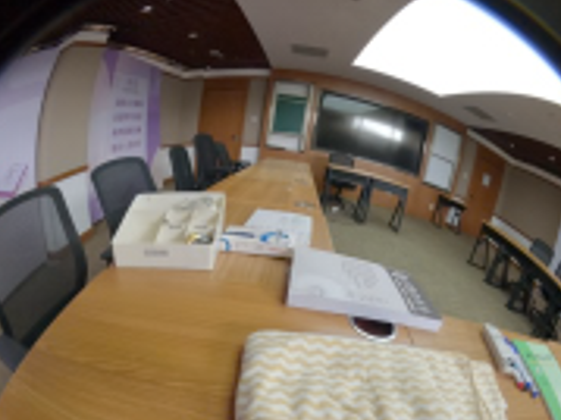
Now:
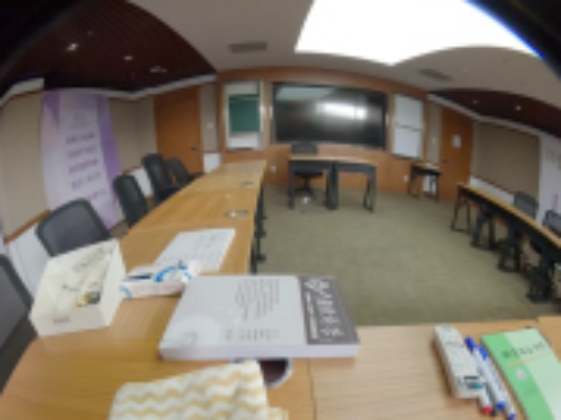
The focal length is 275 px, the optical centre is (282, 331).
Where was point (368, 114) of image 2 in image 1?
[405, 138]
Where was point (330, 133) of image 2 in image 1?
[366, 149]
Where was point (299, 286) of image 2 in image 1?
[387, 273]
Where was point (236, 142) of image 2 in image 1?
[276, 140]
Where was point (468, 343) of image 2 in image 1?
[507, 340]
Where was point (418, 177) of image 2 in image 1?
[443, 207]
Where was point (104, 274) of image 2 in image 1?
[215, 220]
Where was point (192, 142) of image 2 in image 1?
[233, 132]
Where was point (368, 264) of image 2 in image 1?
hidden
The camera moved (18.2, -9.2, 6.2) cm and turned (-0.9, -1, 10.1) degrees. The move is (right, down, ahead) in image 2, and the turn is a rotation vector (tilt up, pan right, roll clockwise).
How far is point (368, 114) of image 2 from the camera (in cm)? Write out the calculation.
Same point in image 1: (405, 138)
Lens distortion: too large to triangulate
Depth ≈ 381.6 cm
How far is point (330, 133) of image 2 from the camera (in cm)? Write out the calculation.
Same point in image 1: (366, 149)
Lens distortion: too large to triangulate
Depth ≈ 413.4 cm
